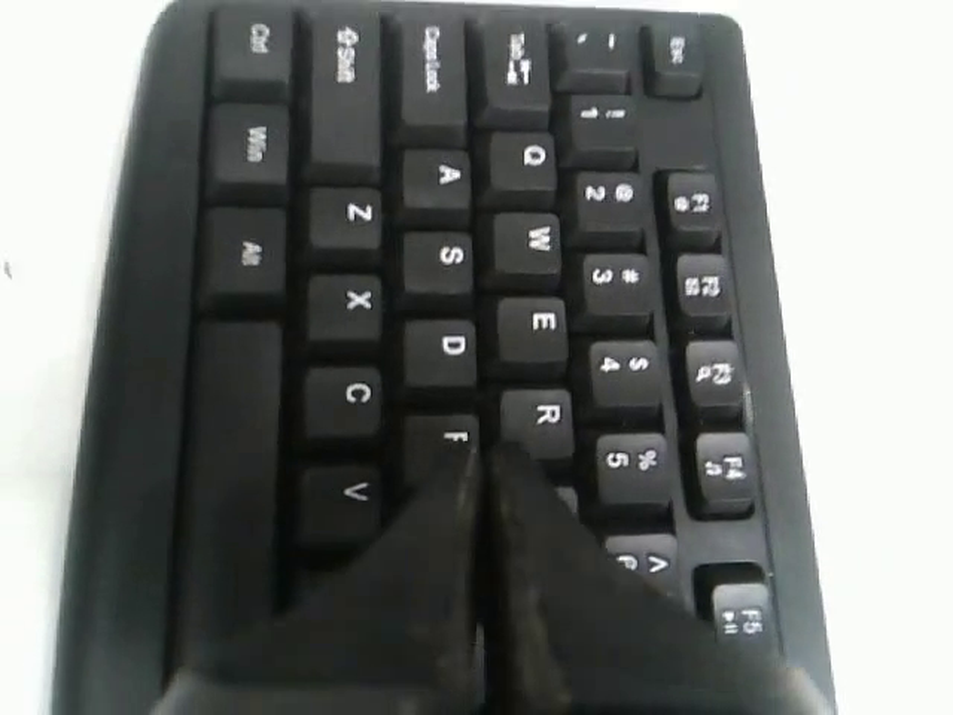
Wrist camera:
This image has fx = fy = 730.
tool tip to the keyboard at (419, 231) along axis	5.1 cm.
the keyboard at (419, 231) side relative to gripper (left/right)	Left.
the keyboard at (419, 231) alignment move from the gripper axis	1.3 cm left, 3.8 cm up.
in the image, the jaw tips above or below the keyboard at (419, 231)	Below.
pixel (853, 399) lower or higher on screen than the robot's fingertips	Higher.
